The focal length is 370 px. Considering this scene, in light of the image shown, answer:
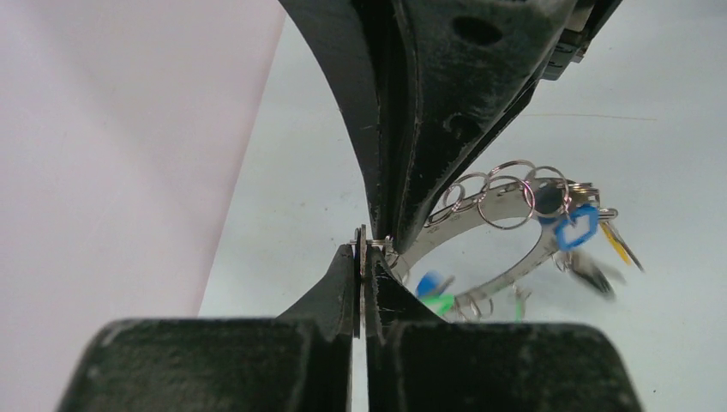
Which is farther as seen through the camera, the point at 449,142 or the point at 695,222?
the point at 695,222

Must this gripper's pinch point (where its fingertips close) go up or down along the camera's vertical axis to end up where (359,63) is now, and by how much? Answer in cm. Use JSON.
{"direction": "up", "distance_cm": 5.0}

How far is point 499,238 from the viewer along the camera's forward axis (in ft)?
1.251

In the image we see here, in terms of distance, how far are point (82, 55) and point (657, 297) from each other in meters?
0.715

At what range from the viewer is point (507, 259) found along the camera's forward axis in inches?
14.61

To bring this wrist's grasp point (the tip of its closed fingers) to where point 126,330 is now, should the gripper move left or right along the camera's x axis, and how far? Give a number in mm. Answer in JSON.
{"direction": "left", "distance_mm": 21}

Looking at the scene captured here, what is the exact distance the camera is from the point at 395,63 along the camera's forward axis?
7.8 cm

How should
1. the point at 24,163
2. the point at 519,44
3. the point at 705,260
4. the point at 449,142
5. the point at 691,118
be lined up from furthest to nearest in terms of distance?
1. the point at 24,163
2. the point at 691,118
3. the point at 705,260
4. the point at 449,142
5. the point at 519,44

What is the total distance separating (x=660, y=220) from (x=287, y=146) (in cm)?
50.7

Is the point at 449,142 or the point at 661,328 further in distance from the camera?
the point at 661,328

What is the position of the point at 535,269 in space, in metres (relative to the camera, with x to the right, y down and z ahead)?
(0.162, 0.061, 0.352)

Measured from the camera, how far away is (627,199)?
32.2 cm

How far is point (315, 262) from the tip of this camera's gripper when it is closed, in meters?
0.393

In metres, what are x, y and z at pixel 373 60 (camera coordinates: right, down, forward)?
(0.001, -0.031, 0.077)

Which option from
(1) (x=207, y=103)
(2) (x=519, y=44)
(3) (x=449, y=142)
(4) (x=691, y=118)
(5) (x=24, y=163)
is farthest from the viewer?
(1) (x=207, y=103)

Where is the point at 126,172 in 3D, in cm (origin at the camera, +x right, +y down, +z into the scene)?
(-36.9, -5.3, 56.4)

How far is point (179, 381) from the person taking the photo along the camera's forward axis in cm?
3.1

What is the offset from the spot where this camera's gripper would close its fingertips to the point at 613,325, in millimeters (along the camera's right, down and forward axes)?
(211, 82, 160)

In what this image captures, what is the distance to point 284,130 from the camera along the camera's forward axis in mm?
639

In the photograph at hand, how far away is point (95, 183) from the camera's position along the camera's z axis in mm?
536

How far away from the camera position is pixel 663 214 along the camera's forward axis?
30.5 centimetres

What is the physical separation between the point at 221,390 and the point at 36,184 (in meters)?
0.627

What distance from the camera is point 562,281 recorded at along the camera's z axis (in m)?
0.339

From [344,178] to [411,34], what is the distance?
0.468 metres

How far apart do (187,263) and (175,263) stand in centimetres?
2.1

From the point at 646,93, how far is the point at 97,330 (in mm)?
774
